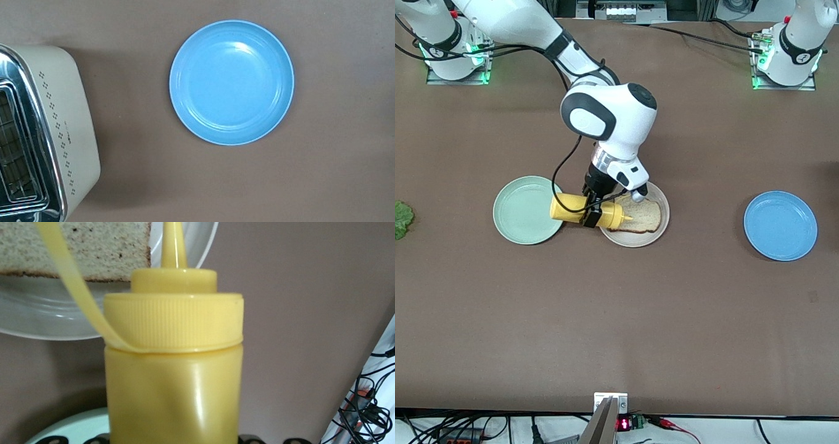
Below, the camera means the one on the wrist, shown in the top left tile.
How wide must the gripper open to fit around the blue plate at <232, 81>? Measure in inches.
7.8

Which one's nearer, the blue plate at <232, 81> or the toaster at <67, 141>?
toaster

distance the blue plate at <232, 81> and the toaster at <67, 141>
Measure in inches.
10.6

